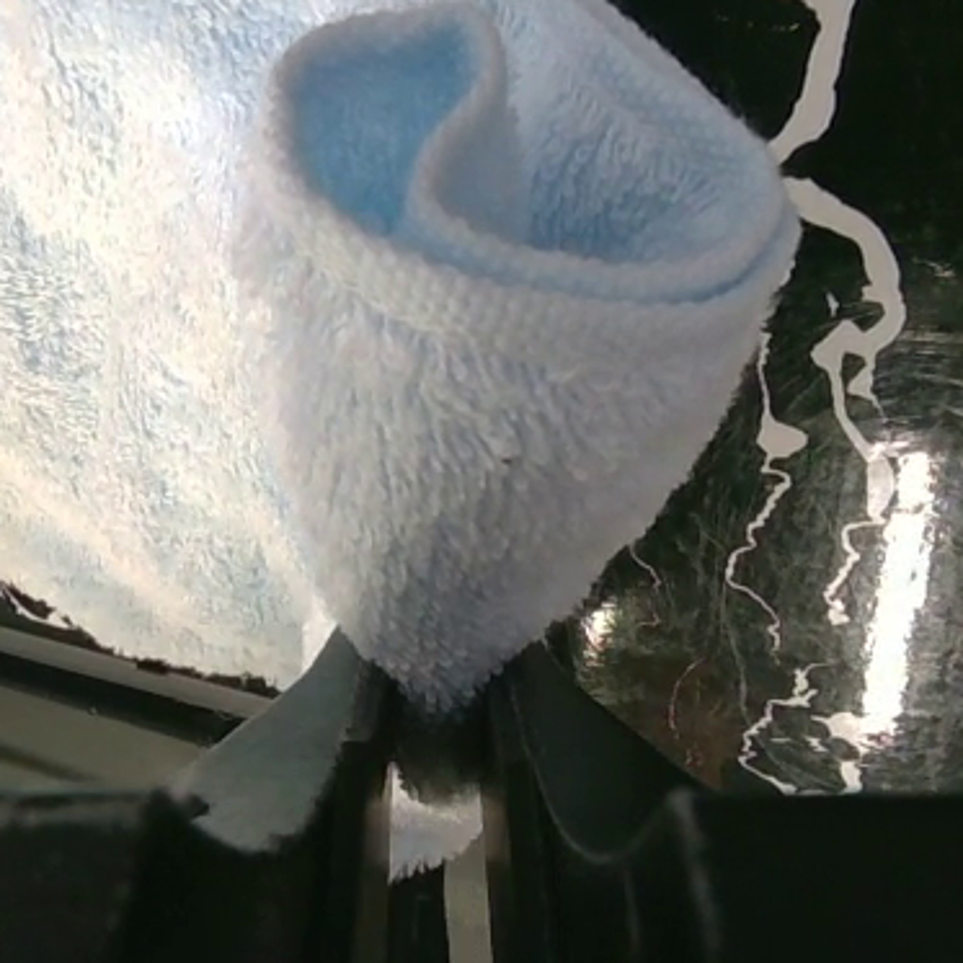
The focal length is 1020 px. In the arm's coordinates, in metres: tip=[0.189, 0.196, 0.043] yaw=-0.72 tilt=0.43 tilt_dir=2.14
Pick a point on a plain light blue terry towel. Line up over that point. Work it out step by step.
Plain light blue terry towel: at (207, 238)
Going straight down, the gripper lands at: (525, 462)
Offset right in the picture ≈ -0.045 m
Offset up in the picture ≈ 0.041 m
Picture right, in the arm's axes = (cos(yaw), sin(yaw)) = (cos(-0.72), sin(-0.72)) = (0.752, -0.659)
Picture up, in the arm's axes = (-sin(yaw), cos(yaw)) = (0.659, 0.752)
Move = offset right × picture right + offset up × picture up = -0.045 × (0.752, -0.659) + 0.041 × (0.659, 0.752) = (-0.007, 0.060) m
Target = tip + move = (0.189, 0.196) + (-0.007, 0.060) = (0.182, 0.256) m
Distance to move = √((-0.007)² + 0.060²) = 0.060 m
Already lined up (within 0.02 m)? 0.060 ≥ 0.02, so no
